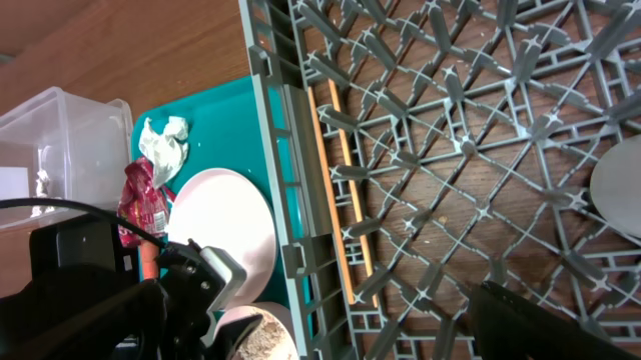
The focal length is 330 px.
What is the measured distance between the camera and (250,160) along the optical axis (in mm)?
427

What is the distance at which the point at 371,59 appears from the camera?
0.348 m

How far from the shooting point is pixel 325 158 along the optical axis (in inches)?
14.02

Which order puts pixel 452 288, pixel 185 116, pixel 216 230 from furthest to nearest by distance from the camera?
pixel 185 116
pixel 216 230
pixel 452 288

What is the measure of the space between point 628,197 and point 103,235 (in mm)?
686

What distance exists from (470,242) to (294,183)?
17.2 cm

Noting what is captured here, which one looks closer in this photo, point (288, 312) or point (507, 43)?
point (507, 43)

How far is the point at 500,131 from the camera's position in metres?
0.292

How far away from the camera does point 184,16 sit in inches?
19.49

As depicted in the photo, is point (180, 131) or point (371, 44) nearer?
point (371, 44)

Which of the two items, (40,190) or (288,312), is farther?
(40,190)

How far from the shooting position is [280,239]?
28.7cm

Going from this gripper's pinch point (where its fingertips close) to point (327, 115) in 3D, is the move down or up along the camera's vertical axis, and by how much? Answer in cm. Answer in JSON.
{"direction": "up", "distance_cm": 9.0}

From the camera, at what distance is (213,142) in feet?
1.501

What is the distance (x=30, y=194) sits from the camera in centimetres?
64.6

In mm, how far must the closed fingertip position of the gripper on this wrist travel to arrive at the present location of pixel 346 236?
196

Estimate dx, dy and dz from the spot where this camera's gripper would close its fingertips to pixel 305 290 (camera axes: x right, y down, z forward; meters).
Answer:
(-0.011, 0.075, 0.223)

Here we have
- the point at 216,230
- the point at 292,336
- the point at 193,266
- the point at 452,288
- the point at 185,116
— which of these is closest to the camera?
the point at 193,266

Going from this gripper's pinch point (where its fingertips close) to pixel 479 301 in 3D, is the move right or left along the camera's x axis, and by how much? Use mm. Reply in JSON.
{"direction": "right", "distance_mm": 46}

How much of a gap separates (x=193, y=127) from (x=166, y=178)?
0.085 meters

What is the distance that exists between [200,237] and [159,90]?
0.812 feet

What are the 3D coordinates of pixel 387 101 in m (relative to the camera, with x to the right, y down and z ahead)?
(0.057, -0.063, 0.267)

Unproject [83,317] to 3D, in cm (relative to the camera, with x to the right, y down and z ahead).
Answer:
(-4.9, 2.9, 6.8)

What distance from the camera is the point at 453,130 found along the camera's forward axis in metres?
0.306

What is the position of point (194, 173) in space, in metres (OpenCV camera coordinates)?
(-0.179, -0.008, 0.472)

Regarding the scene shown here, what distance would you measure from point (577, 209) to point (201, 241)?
1.401ft

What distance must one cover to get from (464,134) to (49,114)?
648mm
